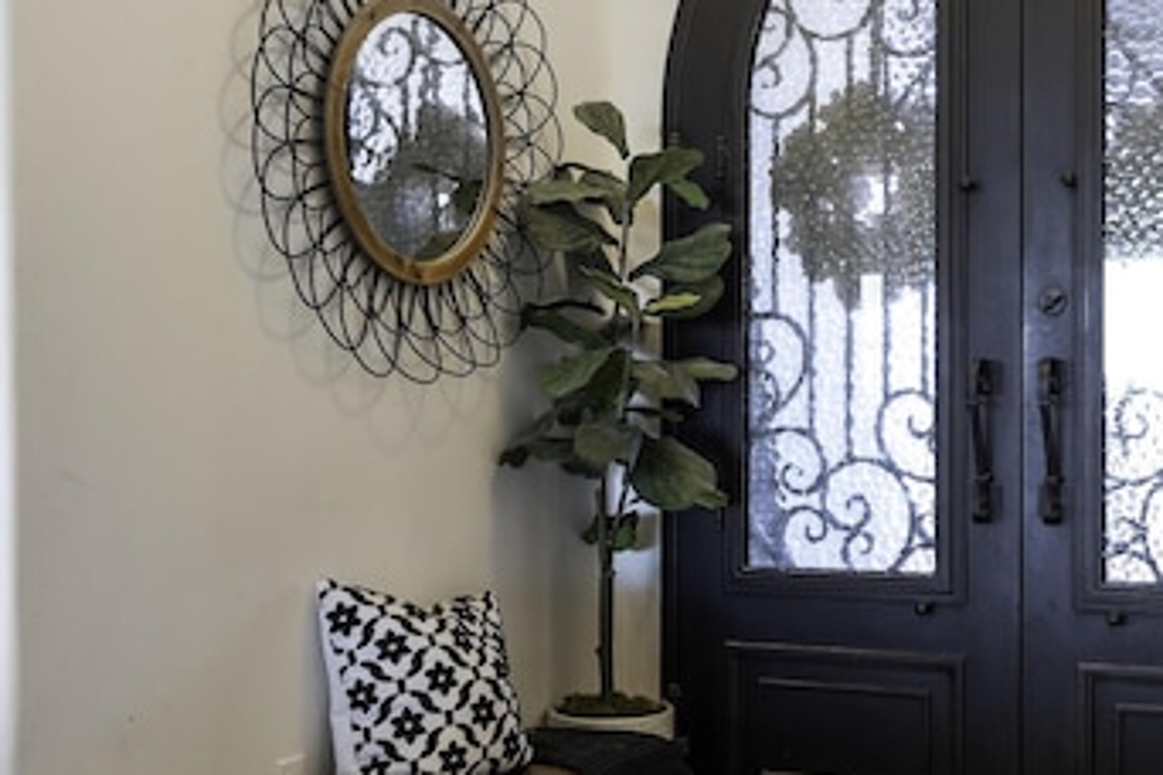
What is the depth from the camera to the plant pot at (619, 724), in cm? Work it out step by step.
Opposite edges: (546, 726), (674, 720)
True size across the view ≈ 28.4 cm
Apparent size = √((674 - 546)² + (726 - 720)²) = 128 px
Focal length ≈ 1650 px
Depth = focal length × true size / apparent size = 1650 × 28.4 / 128 = 366.1 cm
